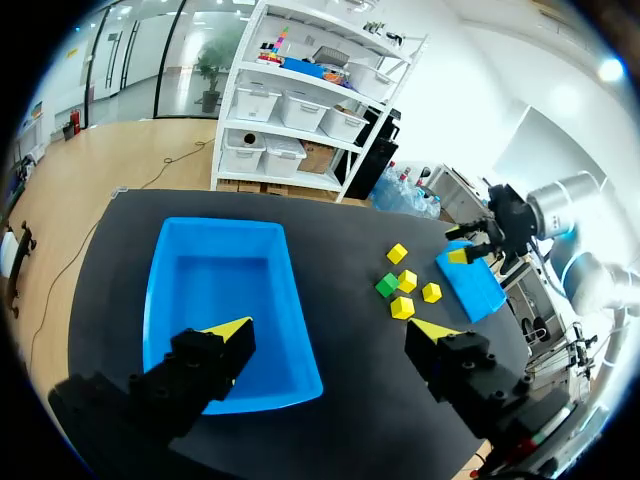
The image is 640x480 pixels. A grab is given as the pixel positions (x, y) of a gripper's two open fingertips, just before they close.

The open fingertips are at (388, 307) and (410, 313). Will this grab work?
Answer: Yes

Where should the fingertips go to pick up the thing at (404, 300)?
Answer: [[395, 295], [398, 326]]

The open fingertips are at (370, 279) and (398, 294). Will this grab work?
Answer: Yes

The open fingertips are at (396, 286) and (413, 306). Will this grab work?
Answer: No

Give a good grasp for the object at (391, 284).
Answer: [[375, 277], [395, 297]]

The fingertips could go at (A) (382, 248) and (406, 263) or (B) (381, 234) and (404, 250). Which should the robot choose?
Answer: A

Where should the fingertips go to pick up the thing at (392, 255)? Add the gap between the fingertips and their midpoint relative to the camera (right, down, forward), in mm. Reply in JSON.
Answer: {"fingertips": [[387, 248], [402, 263]], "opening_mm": 50, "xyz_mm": [149, 27, 464]}

